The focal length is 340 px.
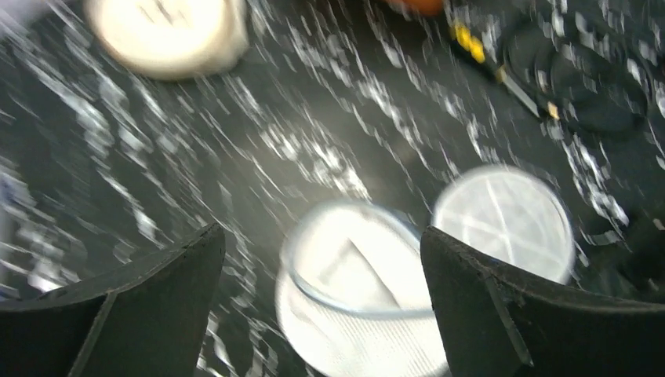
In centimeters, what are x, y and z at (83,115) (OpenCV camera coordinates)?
(-30.6, -9.7, 42.3)

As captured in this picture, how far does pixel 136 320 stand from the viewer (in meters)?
0.08

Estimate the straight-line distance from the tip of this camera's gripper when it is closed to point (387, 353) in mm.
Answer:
217

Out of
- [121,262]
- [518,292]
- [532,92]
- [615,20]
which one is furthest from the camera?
[615,20]

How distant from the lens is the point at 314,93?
0.43 m

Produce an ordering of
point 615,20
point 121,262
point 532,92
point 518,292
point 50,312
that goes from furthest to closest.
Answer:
point 615,20 > point 532,92 > point 121,262 > point 518,292 > point 50,312

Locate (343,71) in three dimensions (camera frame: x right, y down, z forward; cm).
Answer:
(2.1, -15.3, 43.3)

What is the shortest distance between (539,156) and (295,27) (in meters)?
0.35

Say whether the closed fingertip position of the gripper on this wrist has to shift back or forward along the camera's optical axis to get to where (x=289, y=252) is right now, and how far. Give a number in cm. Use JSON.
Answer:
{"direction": "forward", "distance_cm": 19.2}

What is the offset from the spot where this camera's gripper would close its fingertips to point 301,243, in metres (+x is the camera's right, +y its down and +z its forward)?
(-0.023, 0.036, 0.199)

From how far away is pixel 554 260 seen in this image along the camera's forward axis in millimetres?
368

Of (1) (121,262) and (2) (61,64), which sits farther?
(2) (61,64)

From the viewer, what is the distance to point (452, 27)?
0.45m

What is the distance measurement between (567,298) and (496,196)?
1.144 ft

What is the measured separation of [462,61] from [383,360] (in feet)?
1.21

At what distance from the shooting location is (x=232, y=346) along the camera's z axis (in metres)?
0.36

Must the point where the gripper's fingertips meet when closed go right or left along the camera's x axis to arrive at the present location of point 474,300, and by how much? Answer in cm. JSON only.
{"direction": "right", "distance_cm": 4.4}

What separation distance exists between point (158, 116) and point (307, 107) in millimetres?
187

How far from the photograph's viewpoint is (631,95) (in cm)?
42.1

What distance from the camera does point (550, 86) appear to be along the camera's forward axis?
42.1 cm

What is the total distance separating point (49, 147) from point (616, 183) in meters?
0.69

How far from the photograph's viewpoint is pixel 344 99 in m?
0.42

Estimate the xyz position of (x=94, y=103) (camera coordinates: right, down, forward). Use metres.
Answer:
(-0.295, -0.112, 0.426)

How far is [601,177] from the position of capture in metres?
0.40

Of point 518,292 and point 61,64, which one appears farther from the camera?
point 61,64

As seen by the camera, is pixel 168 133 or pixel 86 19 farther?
pixel 86 19

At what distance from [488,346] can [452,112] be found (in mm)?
379
